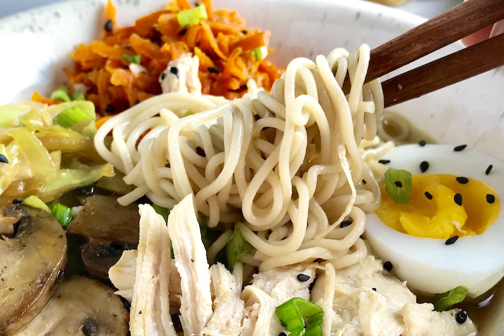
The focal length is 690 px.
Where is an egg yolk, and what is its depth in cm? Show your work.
Position in the image: (441, 207)
Endpoints: (376, 212), (499, 203)
Size in pixels = √((499 − 376)² + (212 − 203)²) = 123 px
Real size ≈ 3.5 cm
Depth = focal length × real size ÷ size in pixels = 690 × 3.5 ÷ 123 = 19.6 cm
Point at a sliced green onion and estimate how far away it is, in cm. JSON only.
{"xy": [298, 328], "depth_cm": 16.8}
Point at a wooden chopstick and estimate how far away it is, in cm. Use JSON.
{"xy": [458, 22], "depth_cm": 18.2}
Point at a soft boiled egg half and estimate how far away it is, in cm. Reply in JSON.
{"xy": [449, 219], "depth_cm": 19.3}
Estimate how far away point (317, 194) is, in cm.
19.9
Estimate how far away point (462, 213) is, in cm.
19.5
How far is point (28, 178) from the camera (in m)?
0.202
